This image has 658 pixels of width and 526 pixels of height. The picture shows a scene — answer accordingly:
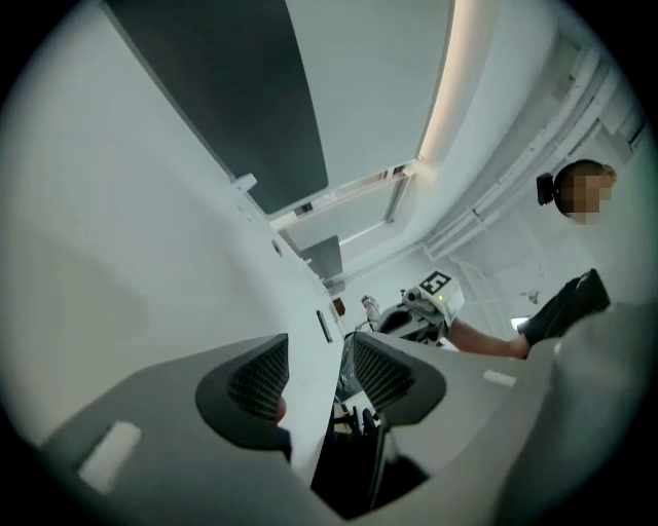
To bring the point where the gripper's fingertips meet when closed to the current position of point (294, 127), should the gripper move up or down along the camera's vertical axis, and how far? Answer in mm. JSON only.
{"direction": "up", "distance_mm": 355}

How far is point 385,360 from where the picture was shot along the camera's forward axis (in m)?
0.068

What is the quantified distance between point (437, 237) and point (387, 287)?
143.6 cm

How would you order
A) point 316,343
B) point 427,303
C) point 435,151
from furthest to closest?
point 435,151
point 316,343
point 427,303

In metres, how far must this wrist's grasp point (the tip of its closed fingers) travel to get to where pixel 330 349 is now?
0.584

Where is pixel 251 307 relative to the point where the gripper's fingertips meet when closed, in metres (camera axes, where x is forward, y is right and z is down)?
(0.110, -0.122, 0.018)

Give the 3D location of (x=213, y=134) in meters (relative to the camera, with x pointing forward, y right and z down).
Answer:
(0.216, -0.226, -0.257)

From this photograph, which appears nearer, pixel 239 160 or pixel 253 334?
pixel 253 334

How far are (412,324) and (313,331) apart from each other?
1.112ft

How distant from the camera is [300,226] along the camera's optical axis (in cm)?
107.9

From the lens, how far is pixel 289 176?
40.1 centimetres

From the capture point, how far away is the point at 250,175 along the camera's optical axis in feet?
1.117

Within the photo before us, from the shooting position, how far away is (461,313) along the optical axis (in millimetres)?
2674

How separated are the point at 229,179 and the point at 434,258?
3.733m

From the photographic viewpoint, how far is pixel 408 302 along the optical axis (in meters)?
0.287

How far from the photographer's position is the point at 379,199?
1.245 metres

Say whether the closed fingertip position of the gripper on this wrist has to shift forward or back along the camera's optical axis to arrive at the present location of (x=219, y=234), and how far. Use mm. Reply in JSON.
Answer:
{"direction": "forward", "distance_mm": 103}

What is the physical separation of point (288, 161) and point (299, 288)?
43.5cm

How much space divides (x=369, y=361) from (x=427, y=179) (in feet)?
4.223

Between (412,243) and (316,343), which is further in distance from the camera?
(412,243)

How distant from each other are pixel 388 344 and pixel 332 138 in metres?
0.727

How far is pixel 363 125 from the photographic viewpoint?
533 millimetres

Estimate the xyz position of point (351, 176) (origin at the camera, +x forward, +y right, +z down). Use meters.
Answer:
(0.794, 0.140, -0.476)

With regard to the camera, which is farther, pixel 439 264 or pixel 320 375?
pixel 439 264

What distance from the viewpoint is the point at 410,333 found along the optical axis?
23.3 cm

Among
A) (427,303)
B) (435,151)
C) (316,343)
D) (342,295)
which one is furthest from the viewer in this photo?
(342,295)

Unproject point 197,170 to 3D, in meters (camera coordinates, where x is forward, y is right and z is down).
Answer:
(0.196, -0.218, -0.156)
